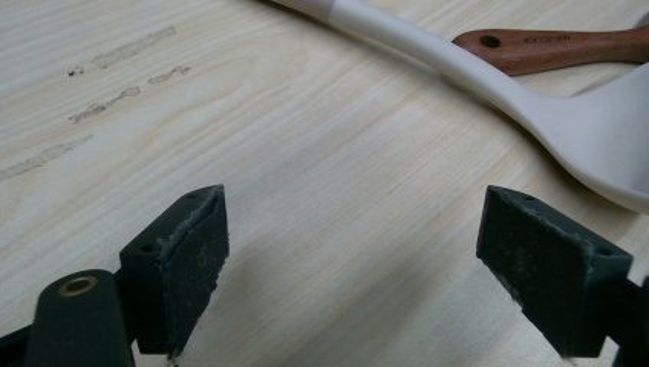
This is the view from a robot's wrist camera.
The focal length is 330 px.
**Could you estimate how far the white ladle at (x=528, y=104) is from the camera (inches)?**
As far as I can tell, the white ladle at (x=528, y=104) is 5.7 inches from the camera.

**Please estimate how far the white ladle at (x=528, y=104) lies from pixel (x=46, y=34). In inches, please.**
The distance of the white ladle at (x=528, y=104) from pixel (x=46, y=34) is about 8.6 inches.

**For this photo, is pixel (x=594, y=176) or pixel (x=560, y=240) closer to the camera?**
When pixel (x=594, y=176) and pixel (x=560, y=240) are compared by distance to the camera, the closer is pixel (x=560, y=240).

**Please report the distance between the lens and pixel (x=78, y=46). In inches, please.**
Pixel (x=78, y=46) has a depth from the camera of 5.9 inches.

**Give me the range from the camera to pixel (x=46, y=34). In inches, please.**
In camera coordinates, pixel (x=46, y=34) has a depth of 6.0 inches.

